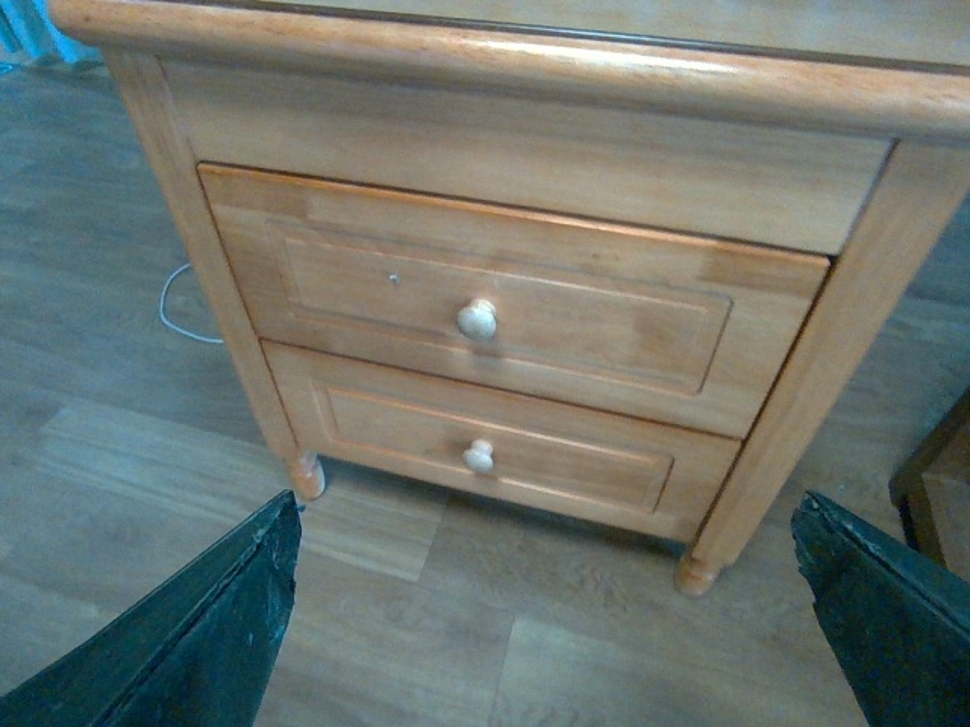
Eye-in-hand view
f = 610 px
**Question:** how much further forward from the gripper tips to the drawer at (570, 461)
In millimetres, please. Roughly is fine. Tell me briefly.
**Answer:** Still 304 millimeters.

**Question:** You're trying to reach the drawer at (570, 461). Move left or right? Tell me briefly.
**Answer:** Looks like right.

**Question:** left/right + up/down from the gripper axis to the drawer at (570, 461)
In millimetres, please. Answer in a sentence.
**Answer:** Move 58 millimeters right and 233 millimeters down.

